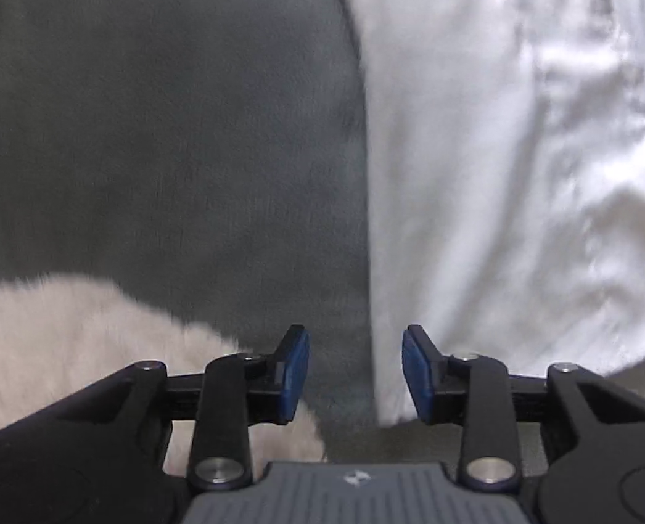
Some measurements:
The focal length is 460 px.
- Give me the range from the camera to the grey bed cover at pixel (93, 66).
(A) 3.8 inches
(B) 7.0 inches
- (B)
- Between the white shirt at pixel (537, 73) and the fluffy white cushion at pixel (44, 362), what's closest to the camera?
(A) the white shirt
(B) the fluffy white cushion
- (B)
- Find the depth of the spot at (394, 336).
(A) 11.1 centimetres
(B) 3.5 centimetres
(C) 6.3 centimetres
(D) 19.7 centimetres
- (D)
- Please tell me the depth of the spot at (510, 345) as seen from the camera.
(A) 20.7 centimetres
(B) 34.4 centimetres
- (A)
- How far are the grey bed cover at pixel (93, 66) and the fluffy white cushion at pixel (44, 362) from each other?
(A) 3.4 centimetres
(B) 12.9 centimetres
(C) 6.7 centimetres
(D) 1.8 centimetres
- (B)
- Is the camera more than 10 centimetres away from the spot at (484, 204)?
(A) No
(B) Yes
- (B)
